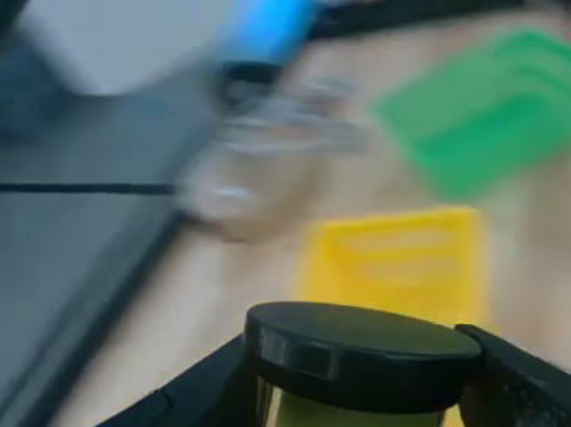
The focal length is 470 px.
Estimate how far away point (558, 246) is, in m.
0.325
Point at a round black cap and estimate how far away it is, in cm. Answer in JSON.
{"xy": [360, 359], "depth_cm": 7.4}
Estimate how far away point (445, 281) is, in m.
0.332
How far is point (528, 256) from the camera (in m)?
0.329
